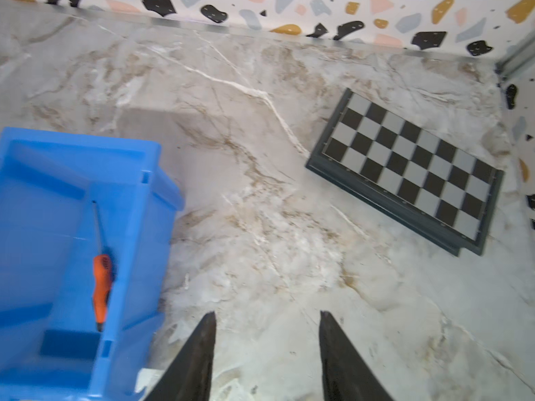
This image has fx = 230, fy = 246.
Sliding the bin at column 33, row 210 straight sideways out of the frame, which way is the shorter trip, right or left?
Left
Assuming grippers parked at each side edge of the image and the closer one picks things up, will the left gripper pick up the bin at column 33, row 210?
Yes
